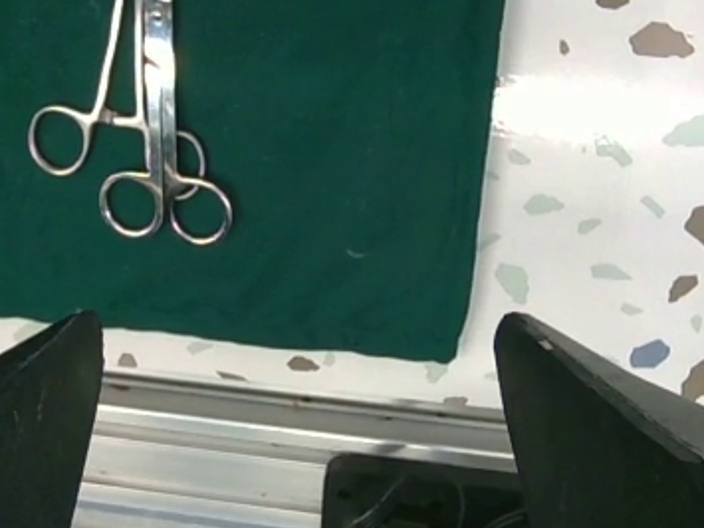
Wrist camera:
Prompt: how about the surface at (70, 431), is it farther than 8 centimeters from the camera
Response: yep

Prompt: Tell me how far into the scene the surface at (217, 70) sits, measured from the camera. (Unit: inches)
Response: 11.1 inches

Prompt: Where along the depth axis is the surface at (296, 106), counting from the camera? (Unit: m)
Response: 0.285 meters

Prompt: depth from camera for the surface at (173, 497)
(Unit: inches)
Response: 14.8 inches

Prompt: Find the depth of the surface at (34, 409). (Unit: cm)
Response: 10.9 centimeters

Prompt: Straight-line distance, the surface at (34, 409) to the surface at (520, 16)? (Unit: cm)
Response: 21.7 centimeters

